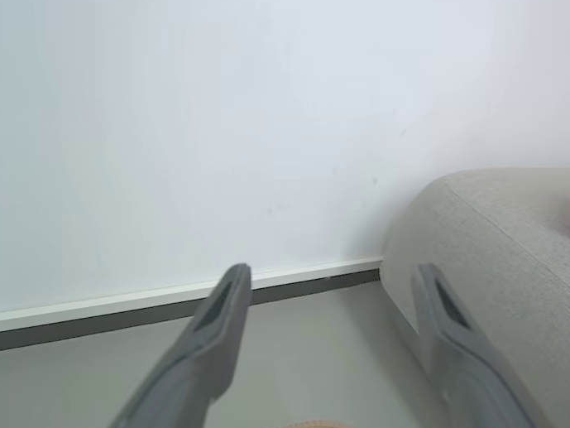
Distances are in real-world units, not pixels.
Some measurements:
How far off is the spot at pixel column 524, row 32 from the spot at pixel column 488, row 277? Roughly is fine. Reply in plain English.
45 cm
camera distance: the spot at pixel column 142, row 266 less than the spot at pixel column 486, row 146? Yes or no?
yes
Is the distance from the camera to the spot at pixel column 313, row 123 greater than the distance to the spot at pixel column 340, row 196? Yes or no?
no
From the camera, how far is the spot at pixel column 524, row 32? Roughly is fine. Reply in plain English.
The camera is 65 cm from the spot at pixel column 524, row 32.
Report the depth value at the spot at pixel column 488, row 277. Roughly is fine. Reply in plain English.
Close to 49 cm.
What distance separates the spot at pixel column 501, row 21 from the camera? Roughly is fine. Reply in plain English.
I'd say 63 cm.
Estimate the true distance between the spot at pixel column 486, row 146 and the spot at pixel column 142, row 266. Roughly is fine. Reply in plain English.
Estimated: 66 cm.
